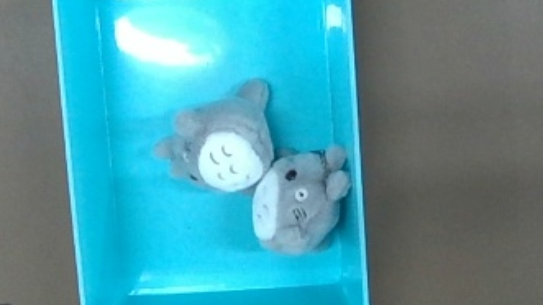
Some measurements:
> Does the grey plush toy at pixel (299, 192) have a width larger than 5 inches?
A) No B) Yes
A) No
> Measured against the blue container at pixel (158, 40), does the grey plush toy sit left or right in the frame?
A) left B) right
B) right
> From the blue container at pixel (158, 40), which vertical direction in the image leads to the grey plush toy? Pick up or down.
A) up B) down
B) down
